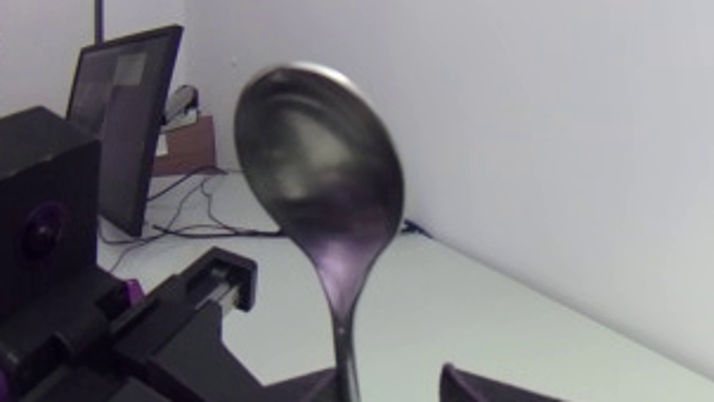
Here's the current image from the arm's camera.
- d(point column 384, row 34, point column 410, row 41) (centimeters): 9.5
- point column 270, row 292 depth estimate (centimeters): 83.9
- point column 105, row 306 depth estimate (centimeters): 13.6
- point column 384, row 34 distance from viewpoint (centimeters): 111.1
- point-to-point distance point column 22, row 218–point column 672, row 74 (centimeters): 70.1
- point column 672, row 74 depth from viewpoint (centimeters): 59.1
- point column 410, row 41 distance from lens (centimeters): 103.8
